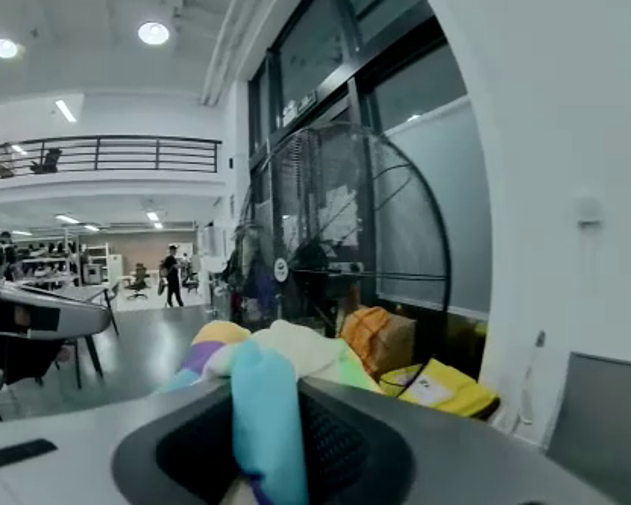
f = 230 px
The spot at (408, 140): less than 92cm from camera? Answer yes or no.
no
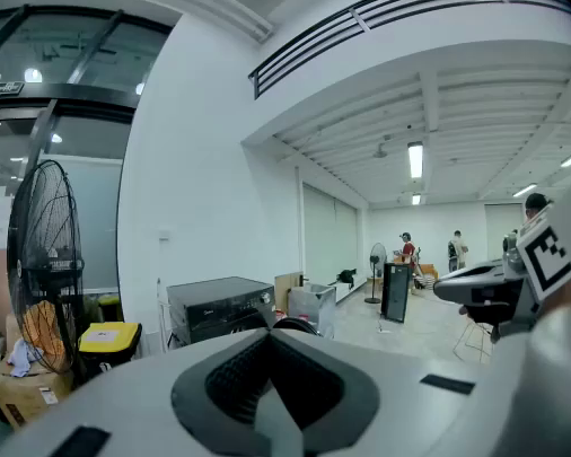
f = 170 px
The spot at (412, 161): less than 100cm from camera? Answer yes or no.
no
